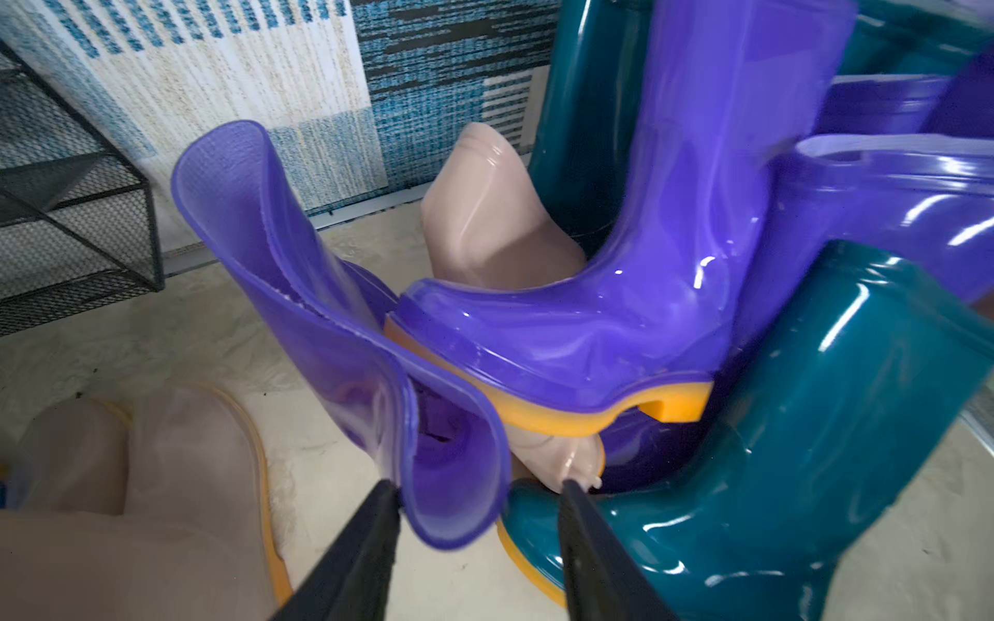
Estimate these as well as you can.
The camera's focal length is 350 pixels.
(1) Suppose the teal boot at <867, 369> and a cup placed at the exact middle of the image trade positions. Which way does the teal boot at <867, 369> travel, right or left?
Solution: left
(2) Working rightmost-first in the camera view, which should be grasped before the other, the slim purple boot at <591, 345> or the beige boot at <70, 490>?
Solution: the slim purple boot
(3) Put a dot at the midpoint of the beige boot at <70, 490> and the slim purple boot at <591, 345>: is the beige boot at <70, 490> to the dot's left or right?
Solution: left
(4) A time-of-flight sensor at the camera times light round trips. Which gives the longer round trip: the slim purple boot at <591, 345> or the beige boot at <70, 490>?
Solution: the beige boot
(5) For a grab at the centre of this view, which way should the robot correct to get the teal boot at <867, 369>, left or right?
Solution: right
